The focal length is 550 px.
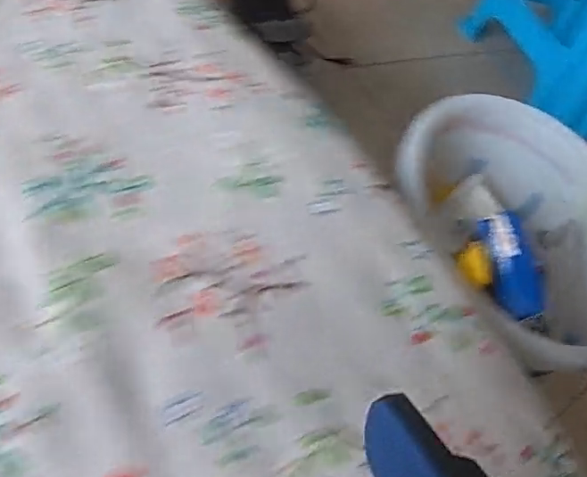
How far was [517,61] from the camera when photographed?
107.4cm

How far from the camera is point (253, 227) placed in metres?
0.221

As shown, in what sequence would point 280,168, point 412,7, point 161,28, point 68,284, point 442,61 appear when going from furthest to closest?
point 412,7 → point 442,61 → point 161,28 → point 280,168 → point 68,284

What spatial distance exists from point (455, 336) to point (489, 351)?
1.8 cm

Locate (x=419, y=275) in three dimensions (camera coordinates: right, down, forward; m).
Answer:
(0.055, 0.015, 0.231)

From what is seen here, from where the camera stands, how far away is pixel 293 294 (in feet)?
0.683

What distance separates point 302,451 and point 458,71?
929 mm

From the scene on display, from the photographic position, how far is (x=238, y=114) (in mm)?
256

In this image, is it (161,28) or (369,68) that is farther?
(369,68)

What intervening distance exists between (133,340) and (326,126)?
149 millimetres

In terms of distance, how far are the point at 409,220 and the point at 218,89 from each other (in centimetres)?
11.2

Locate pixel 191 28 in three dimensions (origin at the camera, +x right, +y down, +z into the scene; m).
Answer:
(-0.052, -0.118, 0.287)

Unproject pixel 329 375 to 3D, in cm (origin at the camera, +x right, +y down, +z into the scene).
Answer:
(1.4, 4.8, 19.3)

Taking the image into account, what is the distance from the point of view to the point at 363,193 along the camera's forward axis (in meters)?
0.250

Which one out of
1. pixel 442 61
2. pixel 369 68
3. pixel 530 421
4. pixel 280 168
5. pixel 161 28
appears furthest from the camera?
pixel 442 61

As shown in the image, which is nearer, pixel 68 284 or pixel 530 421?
pixel 68 284

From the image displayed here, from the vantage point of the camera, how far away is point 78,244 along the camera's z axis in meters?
0.195

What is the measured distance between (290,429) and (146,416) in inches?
1.91

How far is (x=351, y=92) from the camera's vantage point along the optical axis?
2.719ft

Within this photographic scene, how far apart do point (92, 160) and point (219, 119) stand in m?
0.064

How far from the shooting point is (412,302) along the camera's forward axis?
0.729 feet

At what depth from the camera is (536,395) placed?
0.709 feet

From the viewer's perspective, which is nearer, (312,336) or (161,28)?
(312,336)
